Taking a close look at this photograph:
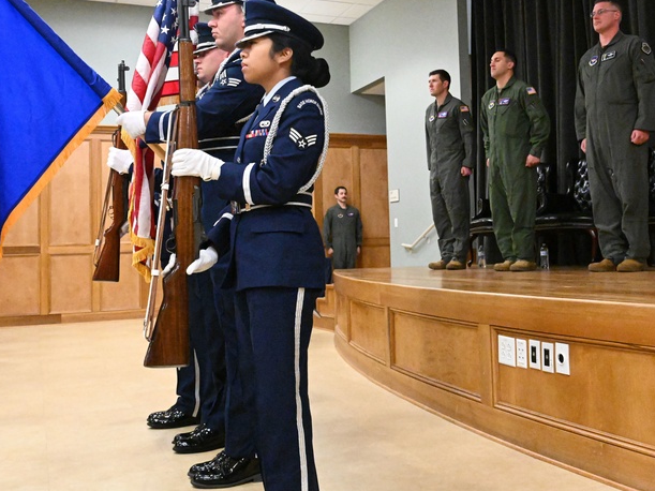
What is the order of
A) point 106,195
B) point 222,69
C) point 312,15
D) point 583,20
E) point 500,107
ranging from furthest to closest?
point 312,15
point 583,20
point 500,107
point 106,195
point 222,69

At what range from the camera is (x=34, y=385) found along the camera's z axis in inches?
152

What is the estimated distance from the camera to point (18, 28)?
2.02 m

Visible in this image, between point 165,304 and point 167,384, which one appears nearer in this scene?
point 165,304

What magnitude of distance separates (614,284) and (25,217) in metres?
6.57

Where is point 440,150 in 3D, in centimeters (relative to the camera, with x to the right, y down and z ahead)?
(84, -71, 502)

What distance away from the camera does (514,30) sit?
6.18 m

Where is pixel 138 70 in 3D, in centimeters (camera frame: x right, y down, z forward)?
(-67, -62, 239)

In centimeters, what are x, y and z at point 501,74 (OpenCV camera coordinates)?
(115, -113, 441)

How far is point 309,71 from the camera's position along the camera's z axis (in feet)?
5.93

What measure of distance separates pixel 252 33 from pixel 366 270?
157 inches

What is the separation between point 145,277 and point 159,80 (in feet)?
2.57

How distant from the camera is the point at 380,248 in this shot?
30.3 ft

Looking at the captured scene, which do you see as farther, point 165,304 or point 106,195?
point 106,195

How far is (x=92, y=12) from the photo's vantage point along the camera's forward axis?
7.69m

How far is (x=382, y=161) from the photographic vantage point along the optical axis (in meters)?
9.18

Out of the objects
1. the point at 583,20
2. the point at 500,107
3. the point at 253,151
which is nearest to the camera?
the point at 253,151

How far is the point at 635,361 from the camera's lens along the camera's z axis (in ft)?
6.33

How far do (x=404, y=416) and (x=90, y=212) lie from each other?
5805 mm

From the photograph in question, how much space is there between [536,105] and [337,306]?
74.2 inches

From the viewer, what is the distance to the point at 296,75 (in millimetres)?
1803

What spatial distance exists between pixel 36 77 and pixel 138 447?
4.51ft

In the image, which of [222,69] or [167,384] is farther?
[167,384]
